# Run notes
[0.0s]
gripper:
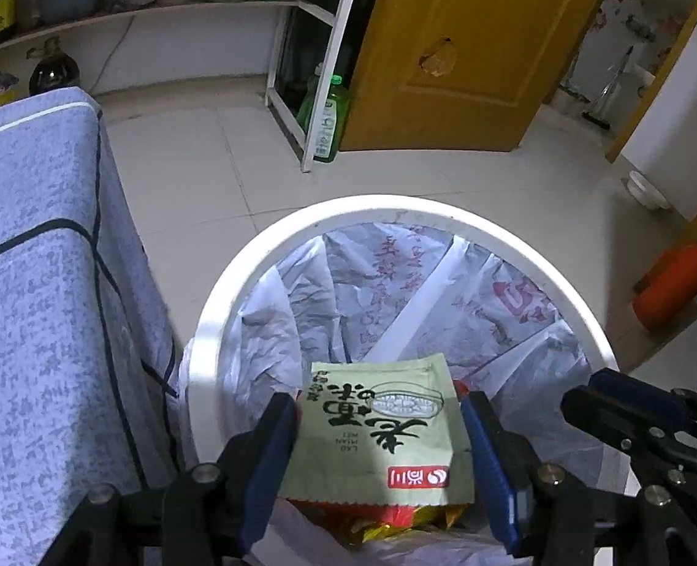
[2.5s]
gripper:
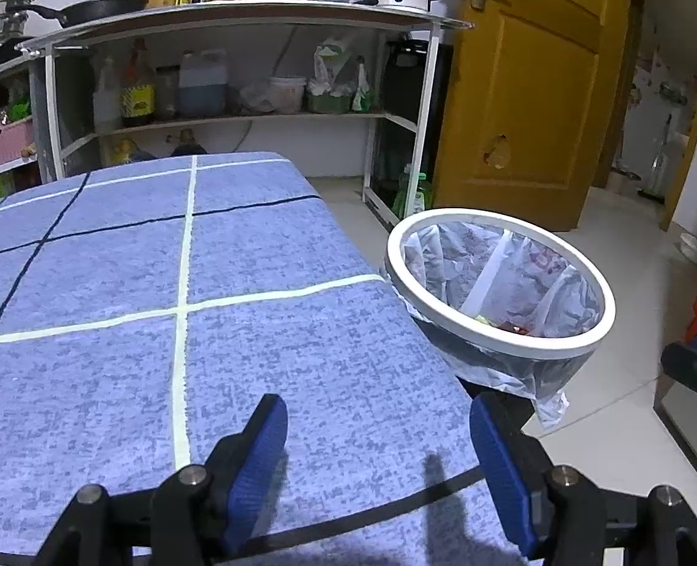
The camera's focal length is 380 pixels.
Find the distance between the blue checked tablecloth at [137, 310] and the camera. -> 218 mm from the camera.
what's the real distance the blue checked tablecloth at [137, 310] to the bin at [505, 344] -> approx 256 mm
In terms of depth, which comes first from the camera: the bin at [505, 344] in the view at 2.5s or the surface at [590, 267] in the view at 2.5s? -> I'd say the bin at [505, 344] in the view at 2.5s.
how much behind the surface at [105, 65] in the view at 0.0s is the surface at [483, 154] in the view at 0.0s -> The gap is 484 mm.
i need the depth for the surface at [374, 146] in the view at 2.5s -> Somewhere near 1362 mm.
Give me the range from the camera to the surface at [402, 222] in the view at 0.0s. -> I'd estimate 236 mm.
